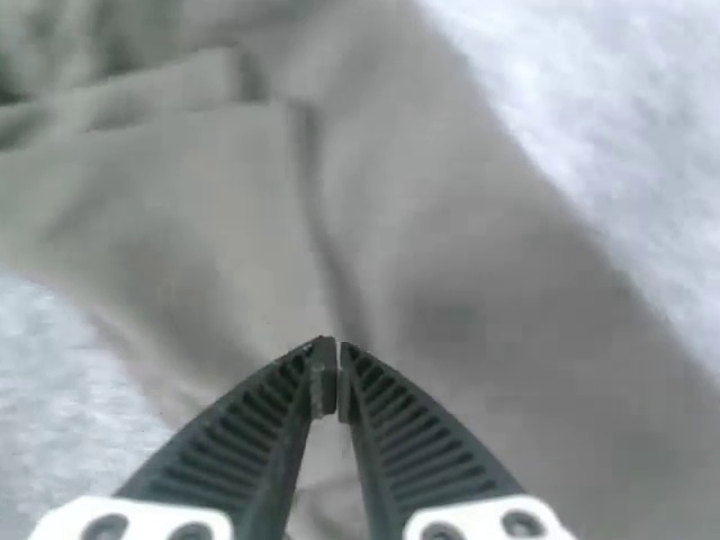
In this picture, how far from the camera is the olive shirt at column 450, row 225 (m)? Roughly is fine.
0.16 m.
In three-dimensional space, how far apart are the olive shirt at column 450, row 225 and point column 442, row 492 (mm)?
94 mm.
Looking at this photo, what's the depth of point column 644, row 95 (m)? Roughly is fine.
0.15 m.
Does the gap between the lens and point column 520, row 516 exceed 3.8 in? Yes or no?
No.
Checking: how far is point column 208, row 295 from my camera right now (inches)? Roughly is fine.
6 in.
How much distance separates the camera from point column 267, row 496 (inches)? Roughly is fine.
3 in.
